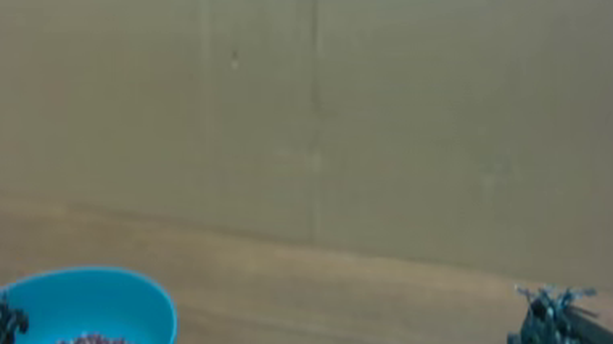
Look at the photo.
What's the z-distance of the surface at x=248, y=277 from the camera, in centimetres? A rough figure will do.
approx. 59 centimetres

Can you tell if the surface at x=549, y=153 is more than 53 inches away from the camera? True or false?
false

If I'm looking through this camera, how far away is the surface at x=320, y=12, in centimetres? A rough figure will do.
approx. 56 centimetres

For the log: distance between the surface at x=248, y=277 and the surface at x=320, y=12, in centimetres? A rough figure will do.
approx. 31 centimetres

